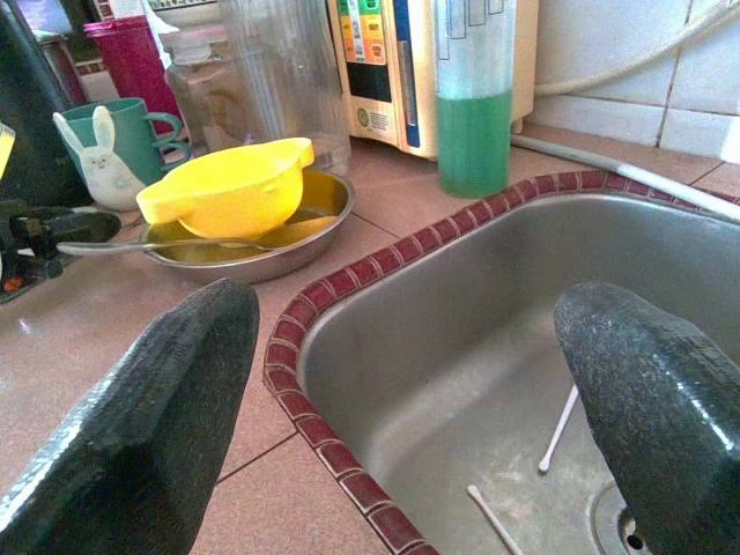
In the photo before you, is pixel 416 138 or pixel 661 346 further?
pixel 416 138

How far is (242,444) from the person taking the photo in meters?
0.208

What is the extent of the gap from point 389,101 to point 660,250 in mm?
261

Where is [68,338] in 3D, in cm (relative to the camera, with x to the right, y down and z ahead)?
(-19.5, 4.4, 29.5)

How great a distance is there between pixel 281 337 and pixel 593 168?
31.3 centimetres

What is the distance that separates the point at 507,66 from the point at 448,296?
17.6cm

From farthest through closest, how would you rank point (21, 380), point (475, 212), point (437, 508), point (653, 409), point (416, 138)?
point (416, 138) → point (475, 212) → point (437, 508) → point (21, 380) → point (653, 409)

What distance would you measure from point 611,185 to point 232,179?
0.308 m

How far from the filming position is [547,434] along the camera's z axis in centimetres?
37.1

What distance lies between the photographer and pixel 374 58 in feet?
1.365

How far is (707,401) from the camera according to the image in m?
0.061

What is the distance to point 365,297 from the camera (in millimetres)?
319

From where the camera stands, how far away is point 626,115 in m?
0.432

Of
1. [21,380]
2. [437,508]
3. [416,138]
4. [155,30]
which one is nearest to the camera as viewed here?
[21,380]

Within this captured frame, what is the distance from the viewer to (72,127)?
40.7 centimetres

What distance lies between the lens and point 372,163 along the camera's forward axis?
0.470m

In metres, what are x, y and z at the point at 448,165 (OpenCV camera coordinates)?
(0.062, -0.086, 0.382)

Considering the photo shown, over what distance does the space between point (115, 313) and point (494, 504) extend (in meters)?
0.294

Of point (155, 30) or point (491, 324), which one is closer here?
point (491, 324)

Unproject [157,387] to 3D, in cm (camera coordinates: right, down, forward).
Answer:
(-2.9, 1.6, 6.2)

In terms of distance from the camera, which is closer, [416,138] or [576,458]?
[576,458]

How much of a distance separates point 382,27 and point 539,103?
0.205 metres

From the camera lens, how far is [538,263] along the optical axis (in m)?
0.414
